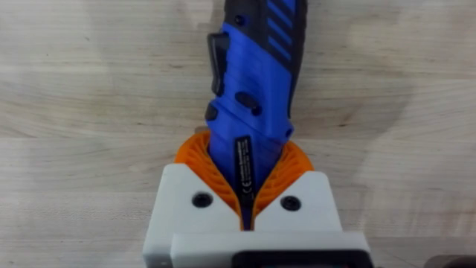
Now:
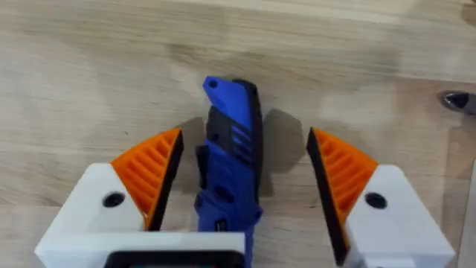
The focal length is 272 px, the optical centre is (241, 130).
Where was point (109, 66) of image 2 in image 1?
out of view
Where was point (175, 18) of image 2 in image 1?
out of view
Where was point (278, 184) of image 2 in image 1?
[299, 96]
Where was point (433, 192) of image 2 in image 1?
out of view
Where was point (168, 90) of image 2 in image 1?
out of view
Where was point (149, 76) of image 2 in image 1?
out of view
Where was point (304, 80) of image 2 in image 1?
out of view
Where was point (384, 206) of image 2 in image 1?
on the gripper
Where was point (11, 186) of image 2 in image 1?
out of view
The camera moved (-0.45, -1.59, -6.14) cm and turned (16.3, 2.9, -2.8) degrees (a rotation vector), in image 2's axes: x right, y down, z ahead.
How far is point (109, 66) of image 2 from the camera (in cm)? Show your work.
Same point in image 1: out of view, so can't triangulate
Estimated depth ≈ 23.8 cm
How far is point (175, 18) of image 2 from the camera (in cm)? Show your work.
Same point in image 1: out of view, so can't triangulate
Estimated depth ≈ 23.9 cm
